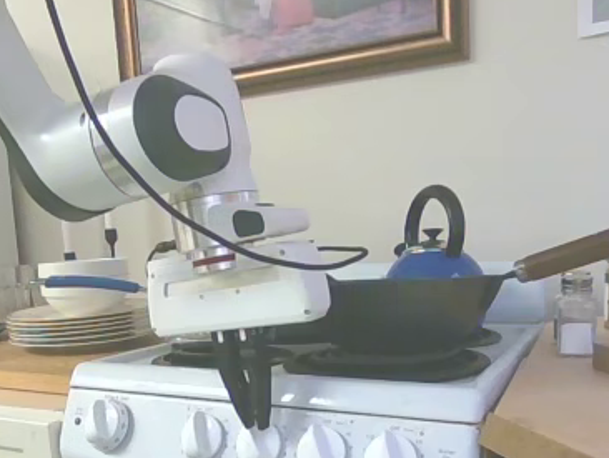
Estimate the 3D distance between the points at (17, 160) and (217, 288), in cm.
20.6
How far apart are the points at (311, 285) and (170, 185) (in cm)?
14.7
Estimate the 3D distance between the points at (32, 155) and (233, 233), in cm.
18.0
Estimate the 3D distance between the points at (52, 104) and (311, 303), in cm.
28.2
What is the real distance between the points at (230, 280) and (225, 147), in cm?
12.5
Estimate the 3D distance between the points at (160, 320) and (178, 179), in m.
0.190
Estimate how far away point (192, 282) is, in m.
0.646
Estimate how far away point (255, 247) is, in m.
0.582
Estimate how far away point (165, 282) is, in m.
0.666
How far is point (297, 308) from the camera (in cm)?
57.8
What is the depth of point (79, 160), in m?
0.532
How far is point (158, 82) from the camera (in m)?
0.513
